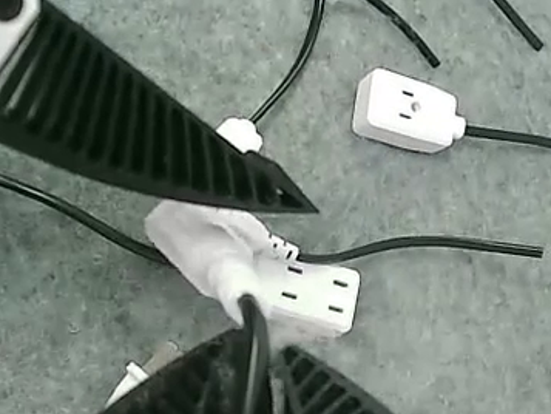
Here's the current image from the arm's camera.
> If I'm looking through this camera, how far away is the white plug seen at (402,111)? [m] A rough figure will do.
0.34 meters
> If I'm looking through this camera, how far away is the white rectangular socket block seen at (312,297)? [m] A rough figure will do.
0.30 meters
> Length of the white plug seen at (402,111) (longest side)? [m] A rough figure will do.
0.06 meters
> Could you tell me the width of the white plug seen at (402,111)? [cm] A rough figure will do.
3 centimeters
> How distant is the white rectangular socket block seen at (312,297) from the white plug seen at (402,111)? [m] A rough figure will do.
0.10 meters
